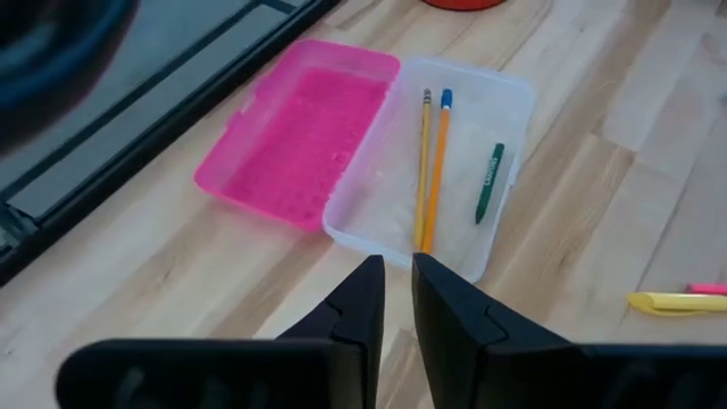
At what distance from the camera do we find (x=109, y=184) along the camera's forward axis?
372mm

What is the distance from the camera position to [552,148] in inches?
13.89

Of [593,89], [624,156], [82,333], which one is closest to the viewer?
[82,333]

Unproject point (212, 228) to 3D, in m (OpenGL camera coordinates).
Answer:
(-0.144, -0.019, -0.345)

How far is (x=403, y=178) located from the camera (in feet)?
1.143

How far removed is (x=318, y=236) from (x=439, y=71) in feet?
0.726

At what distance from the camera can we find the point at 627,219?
0.310 meters

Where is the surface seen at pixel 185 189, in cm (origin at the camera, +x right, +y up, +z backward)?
(-18.2, 1.9, -37.1)

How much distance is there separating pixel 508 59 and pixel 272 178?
298mm

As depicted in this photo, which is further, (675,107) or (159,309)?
(675,107)

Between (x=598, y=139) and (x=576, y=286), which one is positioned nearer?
(x=576, y=286)

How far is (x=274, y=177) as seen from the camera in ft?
1.192

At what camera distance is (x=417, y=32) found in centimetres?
45.8

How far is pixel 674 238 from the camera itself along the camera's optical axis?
29.8cm

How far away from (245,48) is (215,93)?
0.075 meters

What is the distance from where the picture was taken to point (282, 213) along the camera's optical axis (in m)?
0.343

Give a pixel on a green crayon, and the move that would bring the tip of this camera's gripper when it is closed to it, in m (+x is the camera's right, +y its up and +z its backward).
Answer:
[489, 183], offset (0.101, 0.041, -0.222)

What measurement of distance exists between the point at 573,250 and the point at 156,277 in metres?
0.359
